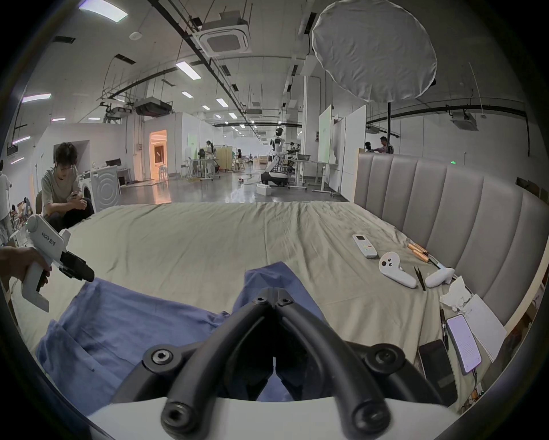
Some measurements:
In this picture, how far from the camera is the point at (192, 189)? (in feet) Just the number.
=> 13.1
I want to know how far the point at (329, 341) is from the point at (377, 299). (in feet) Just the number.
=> 1.1
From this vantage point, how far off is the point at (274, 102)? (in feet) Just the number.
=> 20.7
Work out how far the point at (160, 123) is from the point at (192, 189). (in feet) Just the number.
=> 15.2
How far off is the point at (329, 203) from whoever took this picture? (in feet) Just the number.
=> 3.3
